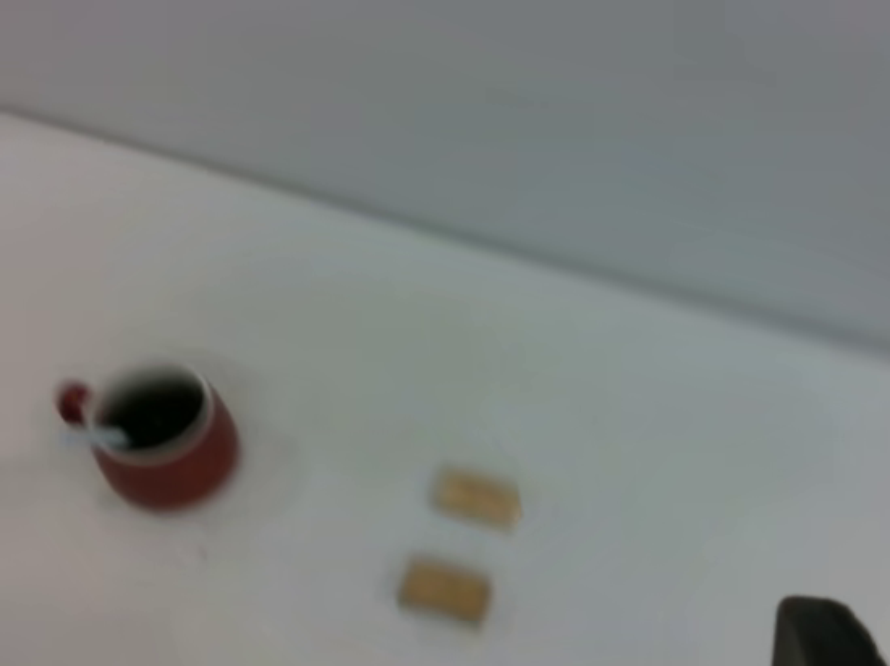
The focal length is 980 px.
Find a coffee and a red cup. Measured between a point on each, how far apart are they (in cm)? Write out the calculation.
Coffee: at (159, 408), depth ≈ 70.2 cm
Red cup: at (170, 476), depth ≈ 67.7 cm
Difference in the image plane ≈ 4.9 cm
Depth difference = 70.2 - 67.7 = 2.5 cm
Straight-line distance = sqrt(difference in the image plane^2 + depth difference^2) = sqrt(4.9^2 + 2.5^2) = 5.5 cm
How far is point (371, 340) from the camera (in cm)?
81.3
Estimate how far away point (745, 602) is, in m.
0.74
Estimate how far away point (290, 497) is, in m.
0.73
